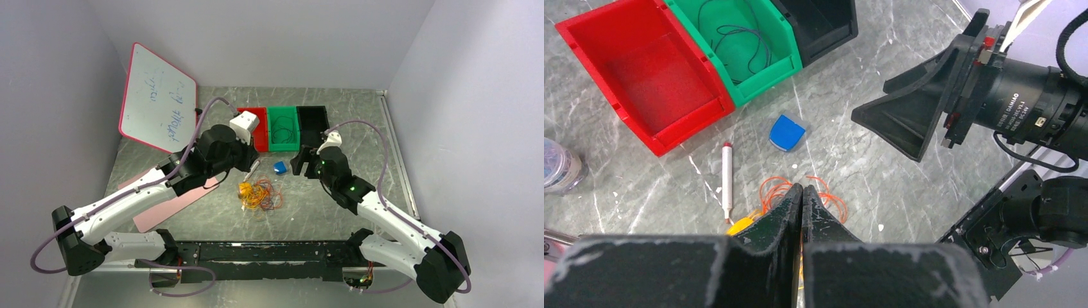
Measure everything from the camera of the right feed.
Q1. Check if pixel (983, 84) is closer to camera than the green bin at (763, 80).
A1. yes

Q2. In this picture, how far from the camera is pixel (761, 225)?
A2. It's roughly 0.089 metres from the lens.

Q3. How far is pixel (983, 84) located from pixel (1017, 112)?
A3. It comes to 0.036 metres.

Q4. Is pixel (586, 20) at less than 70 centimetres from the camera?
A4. yes

